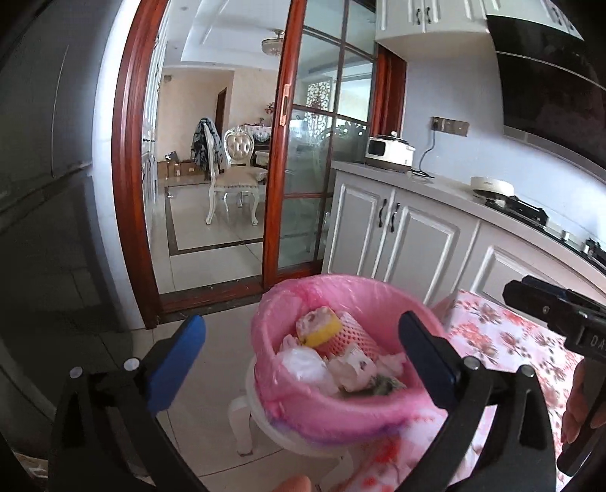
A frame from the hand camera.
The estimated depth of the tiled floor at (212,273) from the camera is 150.3 cm.
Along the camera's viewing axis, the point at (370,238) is 103.0 cm out.
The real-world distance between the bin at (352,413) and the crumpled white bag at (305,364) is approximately 8.6 cm.
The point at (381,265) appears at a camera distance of 99.9 cm.
